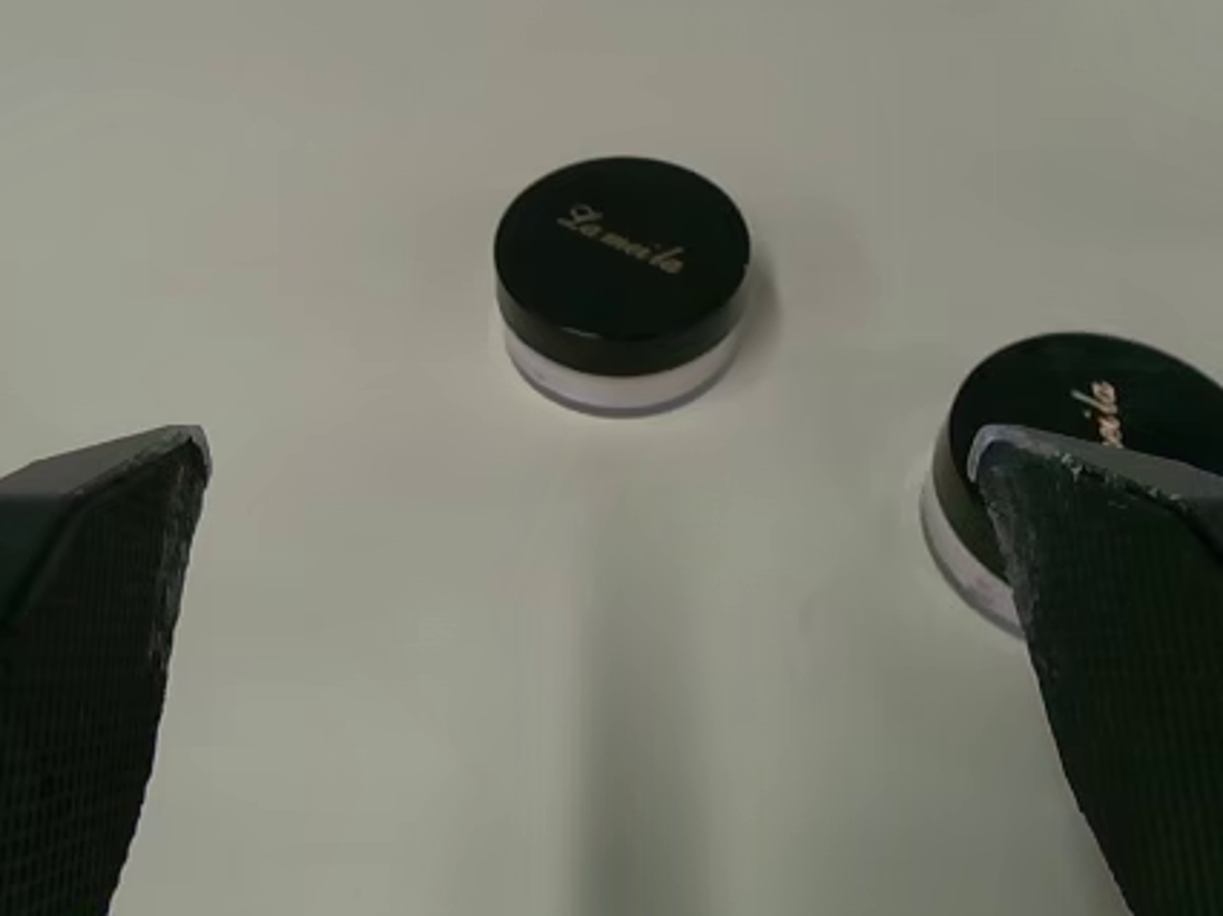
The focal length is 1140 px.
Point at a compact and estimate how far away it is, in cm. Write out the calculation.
Location: (618, 251)
Edges: (622, 159), (622, 414)
Span in the image = 414 - 159 = 255 px
True span: about 5.6 cm
Distance from the camera = focal length * true span / span in the image = 1140 * 5.6 / 255 = 25.0 cm
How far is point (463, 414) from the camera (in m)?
0.238
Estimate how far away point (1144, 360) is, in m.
0.196
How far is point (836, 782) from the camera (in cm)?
18.1
